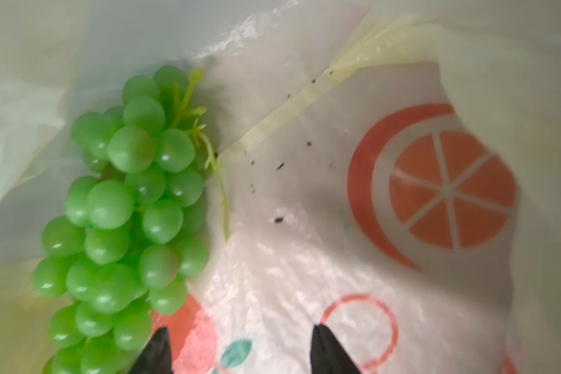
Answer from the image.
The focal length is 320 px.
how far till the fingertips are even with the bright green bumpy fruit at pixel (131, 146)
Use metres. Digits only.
0.056
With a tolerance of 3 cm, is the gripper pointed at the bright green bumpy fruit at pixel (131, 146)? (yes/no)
No
